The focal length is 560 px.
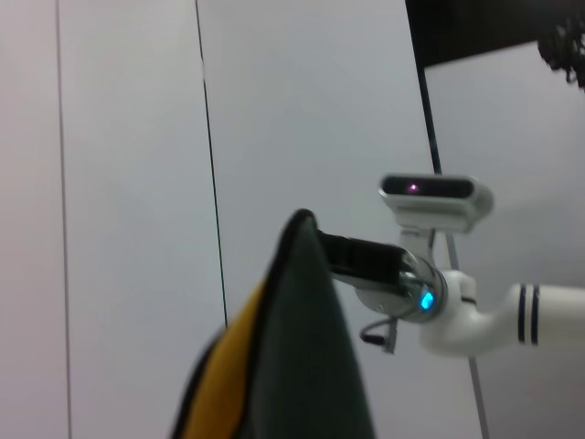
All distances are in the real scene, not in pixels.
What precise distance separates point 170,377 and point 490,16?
3.198 metres

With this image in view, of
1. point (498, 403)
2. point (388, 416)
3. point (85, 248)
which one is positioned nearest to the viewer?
point (85, 248)

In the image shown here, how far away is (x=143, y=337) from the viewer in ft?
2.313

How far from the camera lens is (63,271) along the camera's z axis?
60.0cm

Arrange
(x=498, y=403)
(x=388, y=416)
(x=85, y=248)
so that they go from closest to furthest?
(x=85, y=248) → (x=388, y=416) → (x=498, y=403)

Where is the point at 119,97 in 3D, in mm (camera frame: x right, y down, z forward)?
(-225, -168, 756)

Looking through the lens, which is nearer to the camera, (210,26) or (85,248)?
(85,248)

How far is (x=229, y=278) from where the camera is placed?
0.942 m

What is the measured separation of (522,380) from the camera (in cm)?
130.3

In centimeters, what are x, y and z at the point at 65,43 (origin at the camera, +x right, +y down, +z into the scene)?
(-26.5, -21.5, 67.5)

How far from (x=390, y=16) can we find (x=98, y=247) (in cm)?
64.1

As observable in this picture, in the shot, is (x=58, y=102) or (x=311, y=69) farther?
(x=311, y=69)

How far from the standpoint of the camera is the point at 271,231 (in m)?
0.950

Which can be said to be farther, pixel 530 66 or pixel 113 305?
pixel 530 66

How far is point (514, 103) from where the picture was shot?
4.757 ft

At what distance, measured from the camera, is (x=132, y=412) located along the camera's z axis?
2.170ft

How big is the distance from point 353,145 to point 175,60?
32.8 cm

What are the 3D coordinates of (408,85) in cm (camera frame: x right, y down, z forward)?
(20.6, -23.1, 94.8)

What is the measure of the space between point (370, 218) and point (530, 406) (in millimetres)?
682

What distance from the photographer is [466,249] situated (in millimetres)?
1274

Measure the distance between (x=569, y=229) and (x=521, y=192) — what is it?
6.18 inches

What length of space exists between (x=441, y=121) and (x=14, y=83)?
1145 mm

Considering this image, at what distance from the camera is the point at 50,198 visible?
603mm
